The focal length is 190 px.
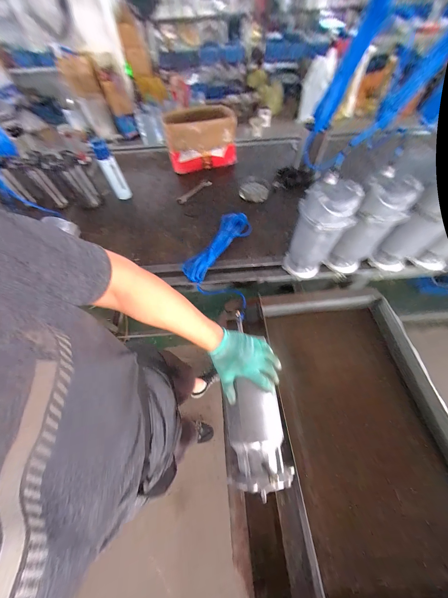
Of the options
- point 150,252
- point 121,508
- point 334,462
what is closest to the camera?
point 121,508

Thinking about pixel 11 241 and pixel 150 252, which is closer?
pixel 11 241

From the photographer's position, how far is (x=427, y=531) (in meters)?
0.467

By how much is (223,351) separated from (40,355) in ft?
1.022

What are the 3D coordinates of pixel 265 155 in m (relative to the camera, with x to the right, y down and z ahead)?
(0.280, -0.963, 1.298)

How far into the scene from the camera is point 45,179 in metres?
0.888

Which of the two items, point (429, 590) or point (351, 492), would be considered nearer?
point (429, 590)

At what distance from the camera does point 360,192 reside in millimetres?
492

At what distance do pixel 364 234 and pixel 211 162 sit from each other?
889 millimetres

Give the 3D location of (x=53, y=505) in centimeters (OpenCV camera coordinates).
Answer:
(-14.8, 17.8, 16.7)

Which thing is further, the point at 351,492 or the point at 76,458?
the point at 351,492

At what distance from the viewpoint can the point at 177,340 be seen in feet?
4.663

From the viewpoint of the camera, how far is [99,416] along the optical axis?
23.4 cm

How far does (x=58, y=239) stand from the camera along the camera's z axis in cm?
23.6

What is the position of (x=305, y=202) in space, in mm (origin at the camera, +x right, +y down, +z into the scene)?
(230, -270, 542)

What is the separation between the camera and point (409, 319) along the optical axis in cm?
138.1

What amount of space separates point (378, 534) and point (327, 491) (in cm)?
12.3

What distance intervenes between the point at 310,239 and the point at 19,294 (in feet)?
2.030

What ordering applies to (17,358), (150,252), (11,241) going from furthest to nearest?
(150,252) > (11,241) > (17,358)

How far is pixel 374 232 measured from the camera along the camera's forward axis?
582 millimetres

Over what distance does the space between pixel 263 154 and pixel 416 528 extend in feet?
5.757

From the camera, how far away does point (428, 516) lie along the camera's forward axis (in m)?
0.482

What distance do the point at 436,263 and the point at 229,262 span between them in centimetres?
75.4
